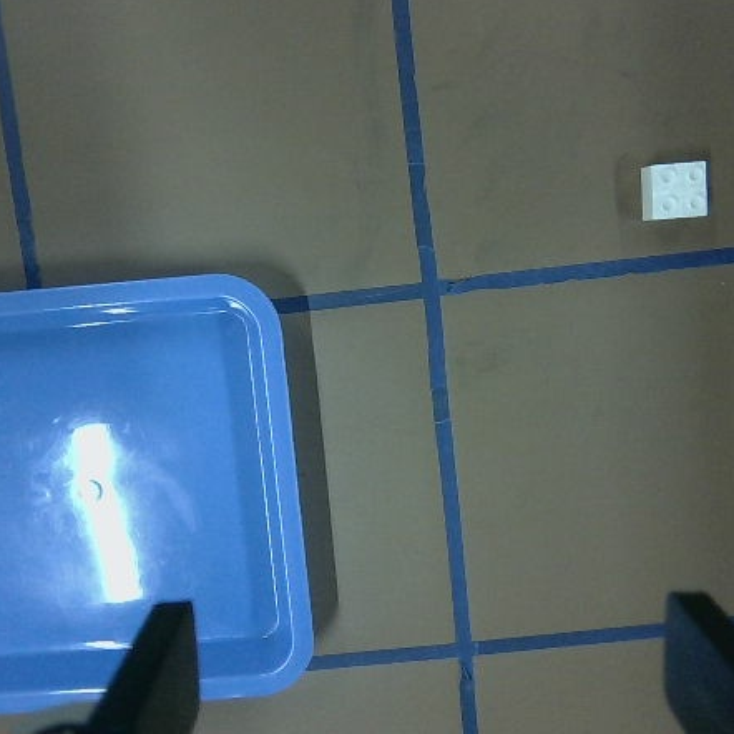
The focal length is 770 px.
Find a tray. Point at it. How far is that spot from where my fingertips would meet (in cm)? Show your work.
Where the fingertips would meet: pixel (425, 613), depth ≈ 16.0 cm
Tray: pixel (63, 459), depth ≈ 49.6 cm
Forward = object depth - fingertip depth = 49.6 - 16.0 = 33.6 cm
Right of the fingertips ≈ -20.8 cm
Down from the fingertips ≈ 2.2 cm
Straight-line distance = √(forward² + right² + down²) = √(33.6² + (-20.8)² + 2.2²) = 39.6 cm
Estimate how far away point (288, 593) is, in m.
0.481
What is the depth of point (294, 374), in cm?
48.7
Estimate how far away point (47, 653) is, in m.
0.513
